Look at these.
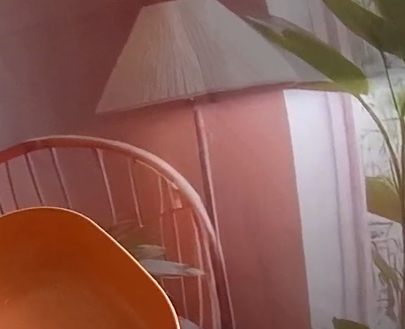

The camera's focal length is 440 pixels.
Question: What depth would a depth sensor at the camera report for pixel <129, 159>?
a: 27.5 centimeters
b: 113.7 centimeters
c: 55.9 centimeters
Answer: c

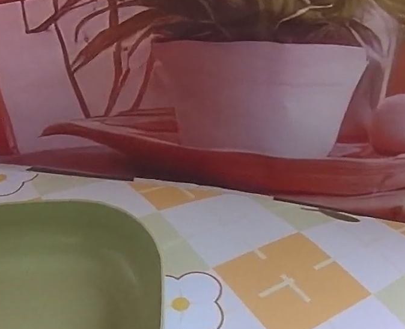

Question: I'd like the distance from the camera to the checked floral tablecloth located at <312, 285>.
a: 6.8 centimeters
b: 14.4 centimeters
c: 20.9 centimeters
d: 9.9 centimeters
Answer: c

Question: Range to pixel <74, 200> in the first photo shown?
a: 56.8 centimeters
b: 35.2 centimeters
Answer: a

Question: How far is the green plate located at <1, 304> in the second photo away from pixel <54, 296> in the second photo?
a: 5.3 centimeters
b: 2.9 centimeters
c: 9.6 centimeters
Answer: b

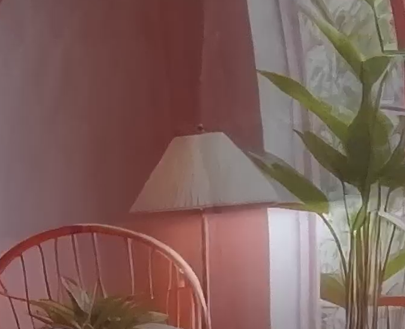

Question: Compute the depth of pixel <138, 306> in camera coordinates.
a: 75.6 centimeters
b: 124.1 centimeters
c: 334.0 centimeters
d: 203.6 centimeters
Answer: a

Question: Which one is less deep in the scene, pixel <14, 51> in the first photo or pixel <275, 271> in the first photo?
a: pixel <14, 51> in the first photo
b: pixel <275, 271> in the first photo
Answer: a

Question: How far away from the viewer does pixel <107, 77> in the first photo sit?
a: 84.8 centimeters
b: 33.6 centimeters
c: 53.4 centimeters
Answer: c

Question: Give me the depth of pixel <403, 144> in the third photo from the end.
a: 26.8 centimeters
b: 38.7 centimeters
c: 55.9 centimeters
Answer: c

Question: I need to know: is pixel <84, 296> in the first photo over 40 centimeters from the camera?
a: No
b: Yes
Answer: a

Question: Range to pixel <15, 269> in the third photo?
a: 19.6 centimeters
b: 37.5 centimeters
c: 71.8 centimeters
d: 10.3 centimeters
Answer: c

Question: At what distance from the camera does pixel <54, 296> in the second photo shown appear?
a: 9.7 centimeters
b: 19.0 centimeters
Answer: b

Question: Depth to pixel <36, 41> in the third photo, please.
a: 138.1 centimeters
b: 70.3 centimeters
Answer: b

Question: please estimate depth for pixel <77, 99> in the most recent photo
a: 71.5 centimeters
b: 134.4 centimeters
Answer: a

